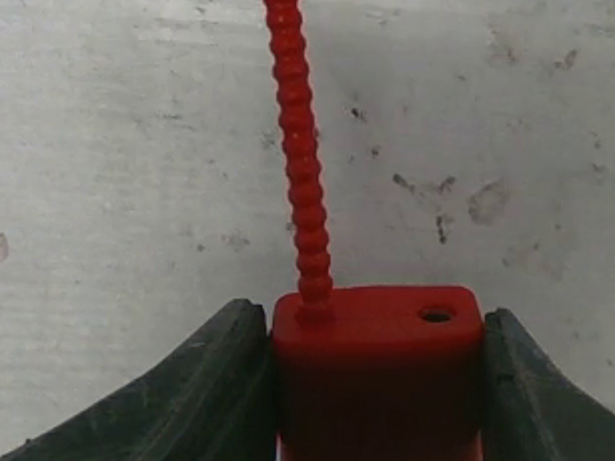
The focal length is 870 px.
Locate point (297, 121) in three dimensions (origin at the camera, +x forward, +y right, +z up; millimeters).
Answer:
(135, -1, 17)

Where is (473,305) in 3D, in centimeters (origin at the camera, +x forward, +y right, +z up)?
(13.5, 2.6, -1.2)

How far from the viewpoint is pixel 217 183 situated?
0.580 feet

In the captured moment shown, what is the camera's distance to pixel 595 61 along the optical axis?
17.1 cm

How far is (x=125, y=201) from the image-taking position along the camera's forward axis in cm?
17.8

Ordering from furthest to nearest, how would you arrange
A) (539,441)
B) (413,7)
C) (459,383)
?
(413,7) > (459,383) > (539,441)

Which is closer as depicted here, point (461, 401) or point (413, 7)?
point (461, 401)

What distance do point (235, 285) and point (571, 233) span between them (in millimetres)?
71

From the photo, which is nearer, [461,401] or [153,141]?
[461,401]

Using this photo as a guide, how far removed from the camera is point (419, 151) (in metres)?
0.175

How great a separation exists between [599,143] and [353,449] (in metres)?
0.084

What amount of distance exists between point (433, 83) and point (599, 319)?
0.062 metres

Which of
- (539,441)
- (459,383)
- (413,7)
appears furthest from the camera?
(413,7)

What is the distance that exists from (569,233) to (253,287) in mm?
67

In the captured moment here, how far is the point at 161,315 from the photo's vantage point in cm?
18.2

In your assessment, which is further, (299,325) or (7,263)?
(7,263)

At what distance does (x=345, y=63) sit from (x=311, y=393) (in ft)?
0.232

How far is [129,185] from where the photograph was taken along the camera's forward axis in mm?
177

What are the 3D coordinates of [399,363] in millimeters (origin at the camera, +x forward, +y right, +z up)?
(128, 14, -20)

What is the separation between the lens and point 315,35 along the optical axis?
0.171 metres

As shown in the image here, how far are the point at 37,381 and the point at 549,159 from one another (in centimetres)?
11.5

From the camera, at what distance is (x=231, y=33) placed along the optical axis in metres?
0.171

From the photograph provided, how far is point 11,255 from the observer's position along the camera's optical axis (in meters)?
0.180
